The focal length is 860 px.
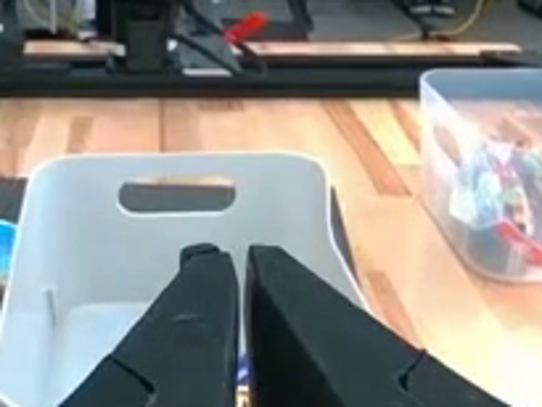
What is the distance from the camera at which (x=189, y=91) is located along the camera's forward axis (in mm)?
751

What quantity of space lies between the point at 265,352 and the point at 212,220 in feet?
1.10

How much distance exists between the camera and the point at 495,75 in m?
0.61

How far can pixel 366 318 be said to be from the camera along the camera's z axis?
0.283ft

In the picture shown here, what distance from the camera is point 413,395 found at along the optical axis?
7.2 centimetres

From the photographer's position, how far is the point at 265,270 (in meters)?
0.10

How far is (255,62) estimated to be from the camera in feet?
2.59

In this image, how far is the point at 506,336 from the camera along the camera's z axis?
17.36 inches

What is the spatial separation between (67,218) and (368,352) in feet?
1.13

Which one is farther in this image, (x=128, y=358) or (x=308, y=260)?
(x=308, y=260)

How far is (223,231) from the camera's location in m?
0.43

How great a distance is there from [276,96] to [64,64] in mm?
193

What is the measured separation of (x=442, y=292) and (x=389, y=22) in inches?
142.20

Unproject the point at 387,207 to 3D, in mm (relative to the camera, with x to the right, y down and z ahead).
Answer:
(73, 2, 567)

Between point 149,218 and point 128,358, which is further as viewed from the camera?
point 149,218

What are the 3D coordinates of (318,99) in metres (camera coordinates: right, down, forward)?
(0.040, -0.093, 0.769)

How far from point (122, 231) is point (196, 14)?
15.56 inches

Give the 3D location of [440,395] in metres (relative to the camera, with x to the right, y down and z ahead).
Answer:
(0.013, 0.015, 0.072)

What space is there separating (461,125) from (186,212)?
0.588 feet

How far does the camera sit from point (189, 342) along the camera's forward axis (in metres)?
0.08
